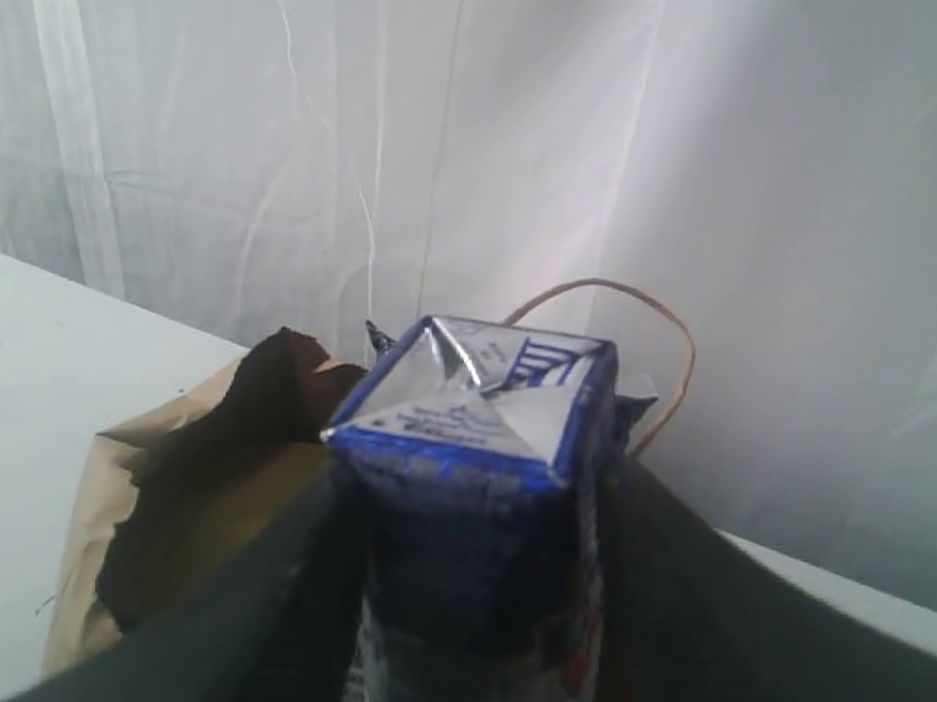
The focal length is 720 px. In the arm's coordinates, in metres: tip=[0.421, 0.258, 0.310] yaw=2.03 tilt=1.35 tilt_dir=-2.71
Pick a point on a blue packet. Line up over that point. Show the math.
Blue packet: at (469, 440)
Spot straight below the gripper: (463, 512)
Gap right in the picture ≈ -0.003 m
Gap up in the picture ≈ -0.006 m, ignoring height (the point only appears above the landing spot because of the viewpoint)
Picture right, in the arm's axes = (cos(yaw), sin(yaw)) = (cos(2.03), sin(2.03)) = (-0.443, 0.896)
Picture up, in the arm's axes = (-sin(yaw), cos(yaw)) = (-0.896, -0.443)
Move = gap right · picture right + gap up · picture up = -0.003 · (-0.443, 0.896) + (-0.006) · (-0.896, -0.443) = (0.007, 0.000) m
Goal = tip + move = (0.421, 0.258) + (0.007, 0.000) = (0.428, 0.258) m
Distance to move = √(0.007² + 0.000²) = 0.007 m
Already lined up (within 0.02 m)? 0.007 < 0.02, so yes
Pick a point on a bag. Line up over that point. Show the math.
Bag: at (161, 483)
Spot straight below the gripper: (463, 512)
Gap right in the picture ≈ -0.078 m
Gap up in the picture ≈ 0.073 m
Picture right, in the arm's axes = (cos(yaw), sin(yaw)) = (cos(2.03), sin(2.03)) = (-0.443, 0.896)
Picture up, in the arm's axes = (-sin(yaw), cos(yaw)) = (-0.896, -0.443)
Move = gap right · picture right + gap up · picture up = -0.078 · (-0.443, 0.896) + 0.073 · (-0.896, -0.443) = (-0.031, -0.102) m
Goal = tip + move = (0.421, 0.258) + (-0.031, -0.102) = (0.390, 0.156) m
Distance to move = √((-0.031)² + (-0.102)²) = 0.107 m
Already lined up (within 0.02 m)? 0.107 ≥ 0.02, so no
